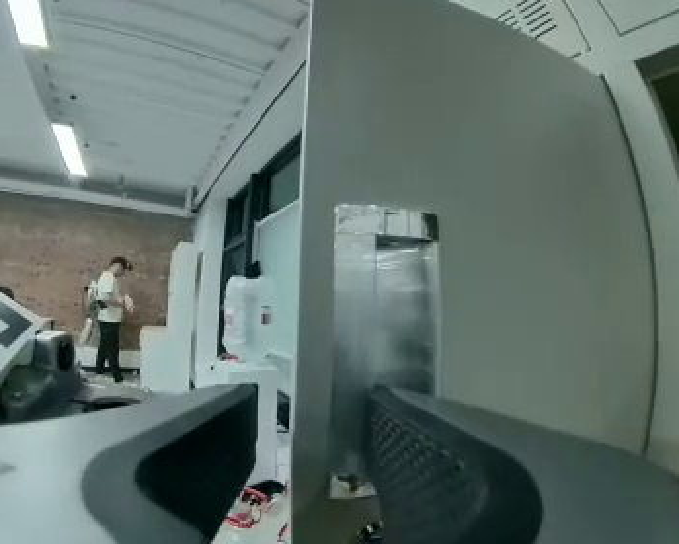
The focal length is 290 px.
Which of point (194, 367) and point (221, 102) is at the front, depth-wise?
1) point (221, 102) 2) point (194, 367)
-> 1
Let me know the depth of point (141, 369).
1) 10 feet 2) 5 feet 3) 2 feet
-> 1
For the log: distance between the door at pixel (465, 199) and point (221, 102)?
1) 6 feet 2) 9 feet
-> 2
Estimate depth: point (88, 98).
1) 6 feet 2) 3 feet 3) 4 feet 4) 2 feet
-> 1
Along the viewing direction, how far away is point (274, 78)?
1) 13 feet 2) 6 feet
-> 2
